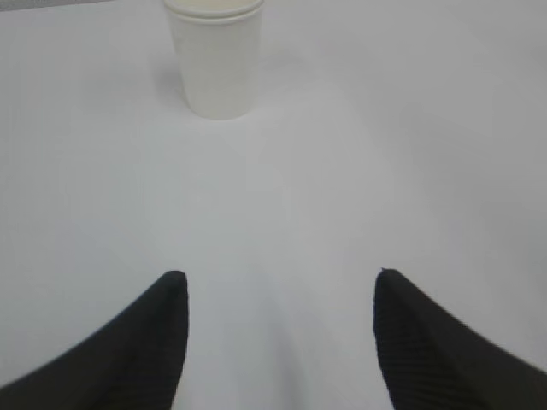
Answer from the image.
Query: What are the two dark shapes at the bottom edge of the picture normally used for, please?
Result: Gripping and picking up objects.
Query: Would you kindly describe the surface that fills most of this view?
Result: It is a plain, smooth, white or light grey surface, like a tabletop.
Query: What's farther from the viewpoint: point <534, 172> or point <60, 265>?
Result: point <534, 172>
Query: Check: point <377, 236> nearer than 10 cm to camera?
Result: no
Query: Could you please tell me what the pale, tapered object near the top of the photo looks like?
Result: It looks like a cup, with only its lower part in view.
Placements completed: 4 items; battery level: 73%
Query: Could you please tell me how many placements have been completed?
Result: 4 items have been placed so far.
